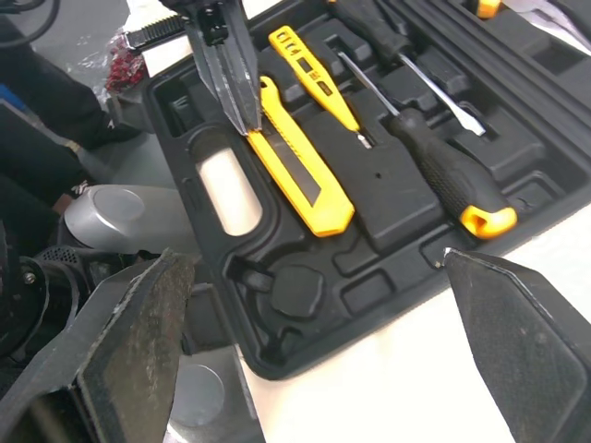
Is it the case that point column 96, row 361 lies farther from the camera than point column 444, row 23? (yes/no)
No
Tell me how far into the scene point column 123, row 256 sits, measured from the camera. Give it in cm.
The depth is 37.4 centimeters.
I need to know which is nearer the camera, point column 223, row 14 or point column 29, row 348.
Should be point column 223, row 14.
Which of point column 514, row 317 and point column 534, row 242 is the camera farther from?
I think point column 534, row 242.
